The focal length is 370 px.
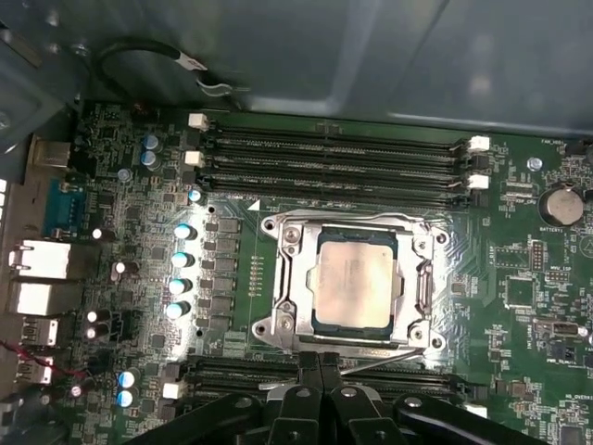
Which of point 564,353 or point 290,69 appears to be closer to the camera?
point 290,69

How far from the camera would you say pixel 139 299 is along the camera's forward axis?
0.639 ft

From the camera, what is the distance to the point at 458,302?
0.198 meters

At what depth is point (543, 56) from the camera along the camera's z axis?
0.138m

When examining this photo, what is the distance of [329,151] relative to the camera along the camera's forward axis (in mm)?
202

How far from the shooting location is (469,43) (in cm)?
13.4

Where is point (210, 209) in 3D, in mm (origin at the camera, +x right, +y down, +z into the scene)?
(-45, -9, 200)

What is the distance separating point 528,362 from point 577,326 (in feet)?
0.100

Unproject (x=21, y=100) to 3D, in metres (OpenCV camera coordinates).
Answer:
(-0.104, -0.048, 0.139)

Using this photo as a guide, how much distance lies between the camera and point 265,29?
0.460 feet

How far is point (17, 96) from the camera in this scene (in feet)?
0.448

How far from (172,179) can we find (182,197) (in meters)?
0.013

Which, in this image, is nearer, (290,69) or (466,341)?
(290,69)

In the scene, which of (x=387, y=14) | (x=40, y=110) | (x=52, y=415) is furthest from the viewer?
(x=52, y=415)

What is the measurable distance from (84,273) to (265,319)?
95mm

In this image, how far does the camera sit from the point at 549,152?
207mm

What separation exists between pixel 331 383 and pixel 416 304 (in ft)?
0.278
